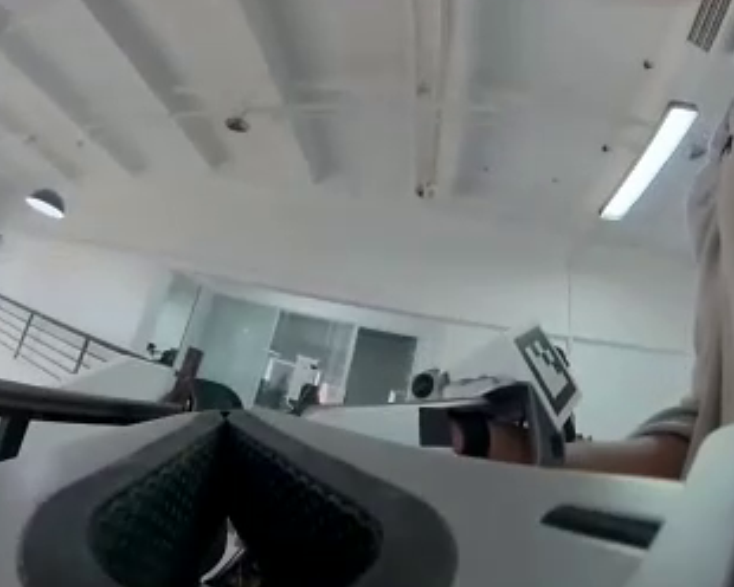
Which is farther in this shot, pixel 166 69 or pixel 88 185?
pixel 88 185

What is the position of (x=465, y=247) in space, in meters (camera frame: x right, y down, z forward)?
(1.025, -0.457, 3.897)

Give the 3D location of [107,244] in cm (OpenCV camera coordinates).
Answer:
(-357.7, -61.3, 409.7)

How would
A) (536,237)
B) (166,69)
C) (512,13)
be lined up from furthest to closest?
(536,237), (166,69), (512,13)

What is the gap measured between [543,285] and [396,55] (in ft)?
8.41

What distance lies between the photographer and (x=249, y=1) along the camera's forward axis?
201.0 centimetres

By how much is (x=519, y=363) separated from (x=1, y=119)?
605.1cm

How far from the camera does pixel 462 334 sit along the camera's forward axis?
3.73 metres

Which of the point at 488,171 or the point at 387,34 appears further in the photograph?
the point at 488,171

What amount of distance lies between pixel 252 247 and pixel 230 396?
10.102 ft

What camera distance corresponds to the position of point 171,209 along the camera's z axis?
4193 mm

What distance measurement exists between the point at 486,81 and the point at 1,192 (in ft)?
26.05

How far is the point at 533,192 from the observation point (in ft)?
12.58

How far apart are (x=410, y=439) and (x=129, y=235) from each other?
5.17m

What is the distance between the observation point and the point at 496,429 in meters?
0.22

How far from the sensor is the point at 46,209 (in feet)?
9.81

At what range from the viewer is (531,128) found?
119.16 inches

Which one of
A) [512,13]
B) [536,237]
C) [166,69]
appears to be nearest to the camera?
[512,13]

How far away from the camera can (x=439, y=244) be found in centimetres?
391.8

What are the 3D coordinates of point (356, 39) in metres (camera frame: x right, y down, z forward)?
(0.051, -1.950, 2.453)

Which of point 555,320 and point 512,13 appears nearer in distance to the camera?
point 512,13

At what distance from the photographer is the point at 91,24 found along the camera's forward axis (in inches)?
83.07

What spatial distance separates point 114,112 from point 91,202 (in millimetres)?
1813
